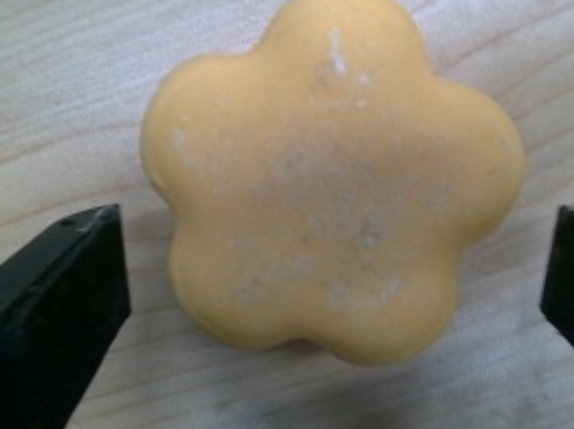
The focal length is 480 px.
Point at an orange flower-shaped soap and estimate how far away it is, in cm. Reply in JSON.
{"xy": [335, 163], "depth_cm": 7.2}
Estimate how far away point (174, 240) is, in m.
0.08
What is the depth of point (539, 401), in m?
0.11
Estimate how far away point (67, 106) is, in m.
0.11
